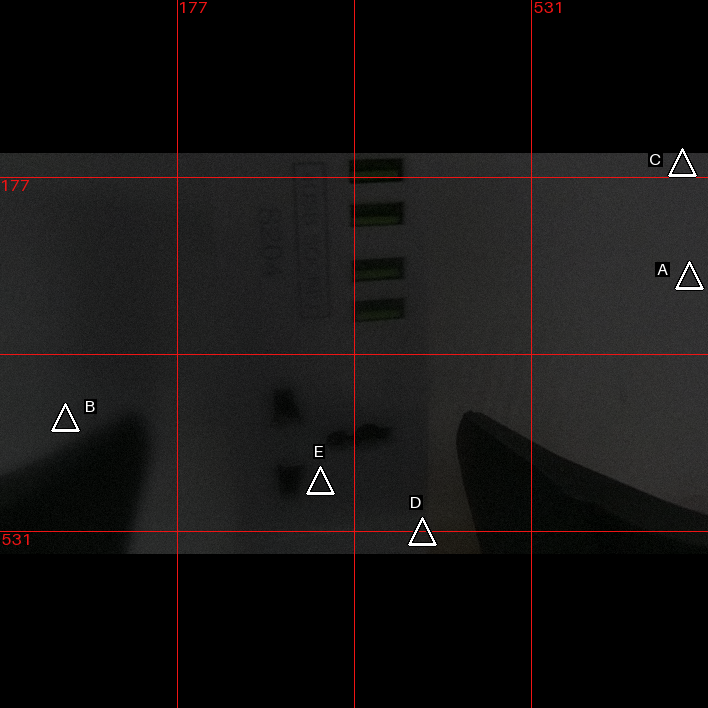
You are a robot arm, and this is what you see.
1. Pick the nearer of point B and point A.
I'd say point B.
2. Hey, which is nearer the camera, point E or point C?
Pretty sure it's point E.
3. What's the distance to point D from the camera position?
About 0.146 m.
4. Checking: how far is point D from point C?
The distance is about 0.128 m.
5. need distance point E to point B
About 0.072 m apart.
